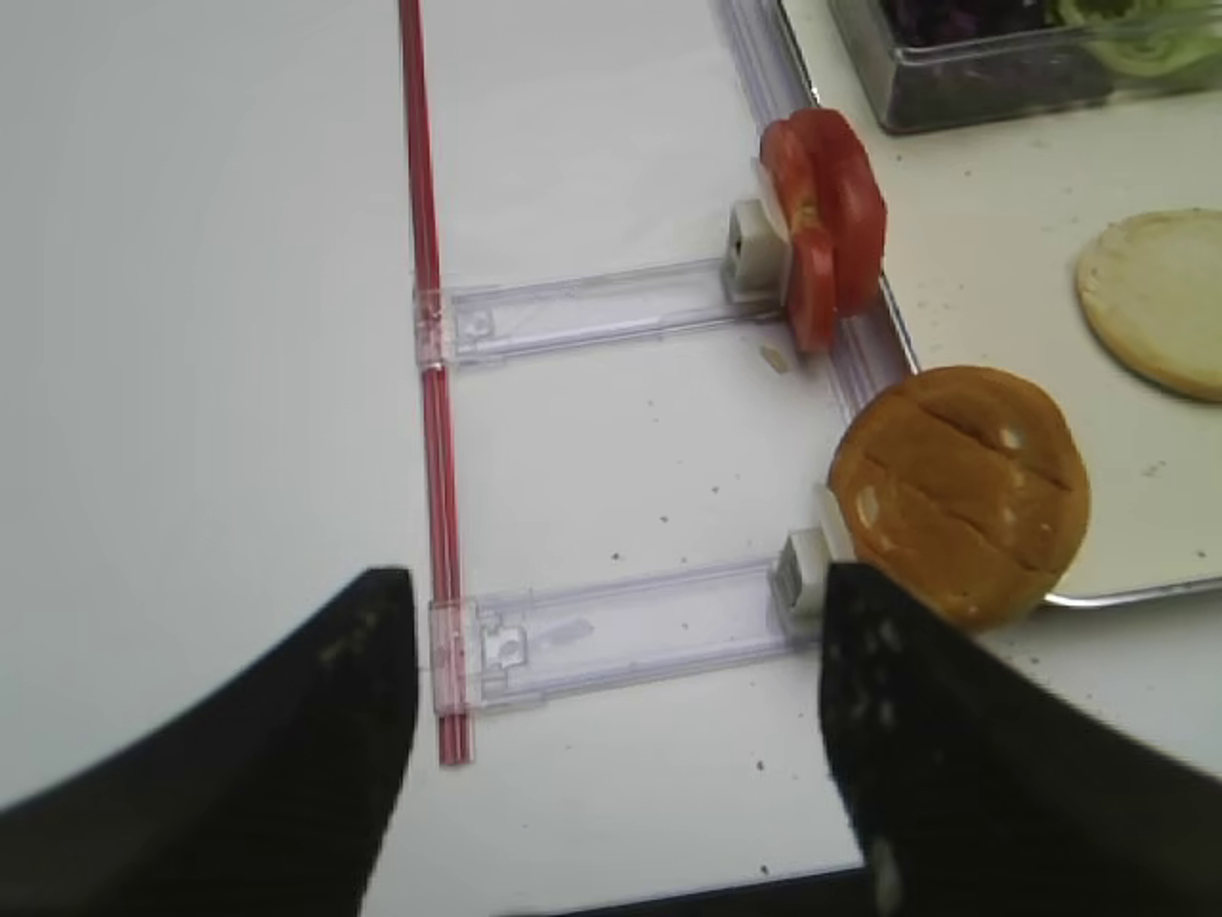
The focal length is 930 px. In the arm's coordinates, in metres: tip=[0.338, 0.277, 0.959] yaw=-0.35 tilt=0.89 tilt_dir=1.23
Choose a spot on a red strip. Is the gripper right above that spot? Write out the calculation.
Red strip: pixel (424, 306)
Where the gripper would land: (620, 820)
Error right in the image ≈ -0.082 m
Error up in the image ≈ 0.204 m
Image right, in the arm's axes = (cos(yaw), sin(yaw)) = (cos(-0.35), sin(-0.35)) = (0.939, -0.343)
Image up, in the arm's axes = (-sin(yaw), cos(yaw)) = (0.343, 0.939)
Move = error right × image right + error up × image up = -0.082 × (0.939, -0.343) + 0.204 × (0.343, 0.939) = (-0.007, 0.220) m
New position = tip + move = (0.338, 0.277) + (-0.007, 0.220) = (0.331, 0.497) m
Length of the move = √((-0.007)² + 0.220²) = 0.220 m
Lined up (within 0.02 m)? 0.220 ≥ 0.02, so no
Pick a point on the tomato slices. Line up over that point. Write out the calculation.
Tomato slices: pixel (825, 224)
Where the gripper would land: (620, 820)
Error right in the image ≈ 0.076 m
Error up in the image ≈ 0.193 m
Image right, in the arm's axes = (cos(yaw), sin(yaw)) = (cos(-0.35), sin(-0.35)) = (0.939, -0.343)
Image up, in the arm's axes = (-sin(yaw), cos(yaw)) = (0.343, 0.939)
Move = error right × image right + error up × image up = 0.076 × (0.939, -0.343) + 0.193 × (0.343, 0.939) = (0.138, 0.155) m
New position = tip + move = (0.338, 0.277) + (0.138, 0.155) = (0.476, 0.432) m
Length of the move = √(0.138² + 0.155²) = 0.208 m
Already lined up (within 0.02 m)? 0.208 ≥ 0.02, so no
